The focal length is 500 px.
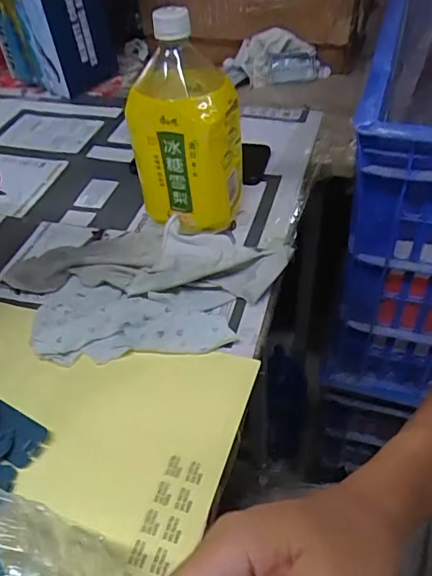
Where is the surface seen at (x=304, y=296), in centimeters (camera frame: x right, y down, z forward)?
(16.2, 1.5, 91.8)

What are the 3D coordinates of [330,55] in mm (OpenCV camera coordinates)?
(174, -353, 779)

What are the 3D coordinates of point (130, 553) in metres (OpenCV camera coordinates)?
(-0.053, 0.166, 0.309)

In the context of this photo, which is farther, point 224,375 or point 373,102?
point 373,102

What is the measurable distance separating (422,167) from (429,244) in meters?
0.11

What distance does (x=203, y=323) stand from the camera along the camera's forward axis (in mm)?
435

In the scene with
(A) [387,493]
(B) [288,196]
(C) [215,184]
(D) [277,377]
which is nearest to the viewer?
(A) [387,493]

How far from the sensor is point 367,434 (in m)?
0.86

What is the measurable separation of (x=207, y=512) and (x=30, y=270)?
30.8 cm

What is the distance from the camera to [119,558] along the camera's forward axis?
30.6 cm

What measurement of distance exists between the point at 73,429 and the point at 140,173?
0.25 m

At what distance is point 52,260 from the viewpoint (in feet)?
1.71

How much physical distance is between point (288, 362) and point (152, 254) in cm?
60.9

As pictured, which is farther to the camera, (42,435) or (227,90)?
(227,90)

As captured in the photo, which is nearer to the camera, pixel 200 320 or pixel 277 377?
pixel 200 320

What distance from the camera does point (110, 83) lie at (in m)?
0.80

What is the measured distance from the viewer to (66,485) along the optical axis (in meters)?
0.34

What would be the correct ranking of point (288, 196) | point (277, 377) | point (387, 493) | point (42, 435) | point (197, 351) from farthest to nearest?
point (277, 377)
point (288, 196)
point (197, 351)
point (42, 435)
point (387, 493)

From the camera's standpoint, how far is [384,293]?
633mm

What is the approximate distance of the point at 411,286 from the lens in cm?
60.9

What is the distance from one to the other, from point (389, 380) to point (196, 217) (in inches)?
16.66

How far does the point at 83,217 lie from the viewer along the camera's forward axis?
57.1 cm

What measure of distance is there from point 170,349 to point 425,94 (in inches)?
31.42
